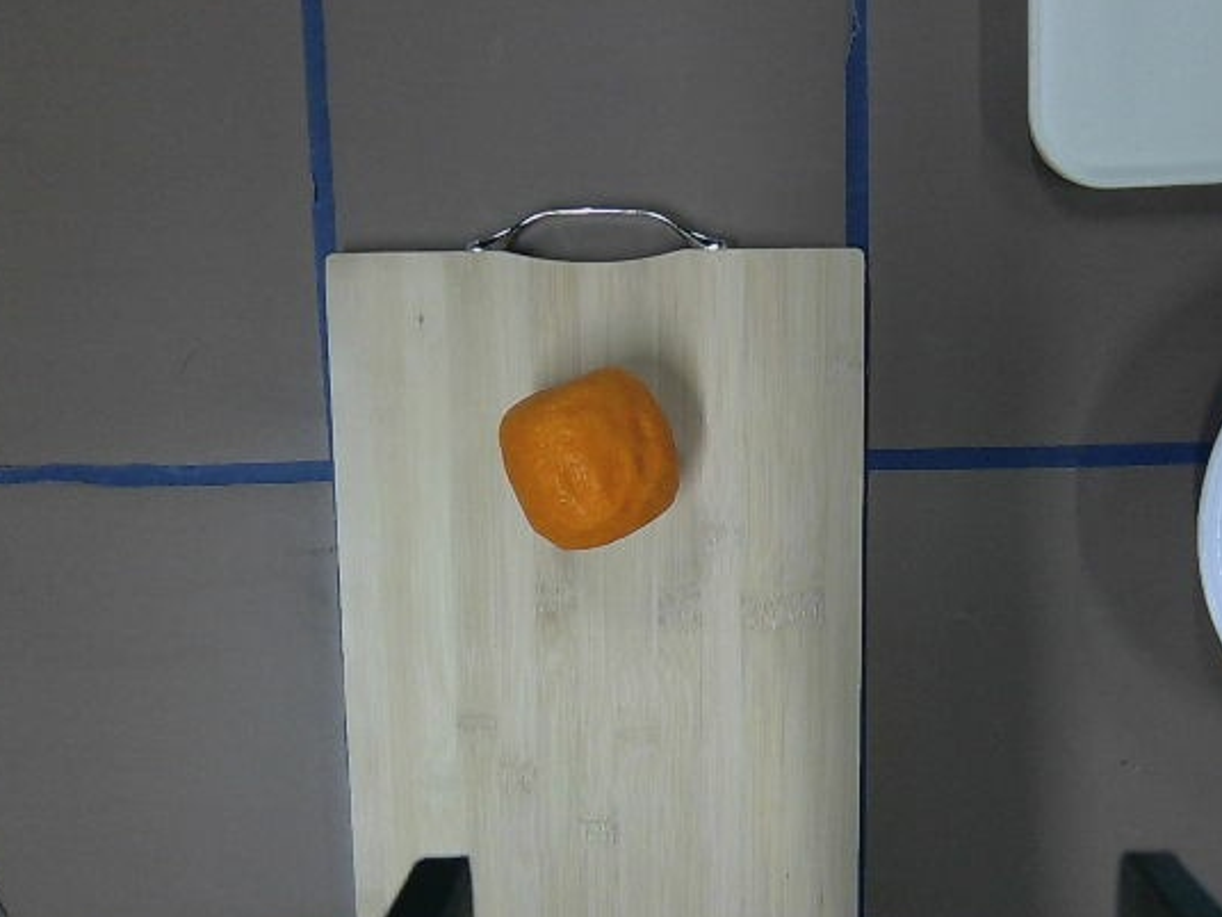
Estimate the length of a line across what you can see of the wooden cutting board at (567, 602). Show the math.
True size ≈ 23.9 cm
Endpoints: (343, 602), (860, 602)
Size in the image = 860 − 343 = 517 px
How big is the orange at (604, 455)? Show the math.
True size ≈ 7.0 cm
Endpoints: (513, 489), (671, 431)
Size in the image = √((671 − 513)² + (489 − 431)²) = 168 px
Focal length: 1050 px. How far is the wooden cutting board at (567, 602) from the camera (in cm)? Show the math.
Distance from the camera = focal length × true size ÷ size in the image = 1050 × 23.9 ÷ 517 = 48.5 cm
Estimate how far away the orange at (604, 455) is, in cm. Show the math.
Distance from the camera = focal length × true size ÷ size in the image = 1050 × 7.0 ÷ 168 = 43.8 cm
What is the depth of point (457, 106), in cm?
46.7
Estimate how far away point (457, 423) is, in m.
0.48
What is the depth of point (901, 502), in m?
0.48
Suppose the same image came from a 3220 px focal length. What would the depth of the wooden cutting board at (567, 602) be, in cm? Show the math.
Distance from the camera = focal length × true size ÷ size in the image = 3220 × 23.9 ÷ 517 = 148.9 cm
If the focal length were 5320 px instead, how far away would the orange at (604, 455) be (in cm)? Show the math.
Distance from the camera = focal length × true size ÷ size in the image = 5320 × 7.0 ÷ 168 = 221.7 cm
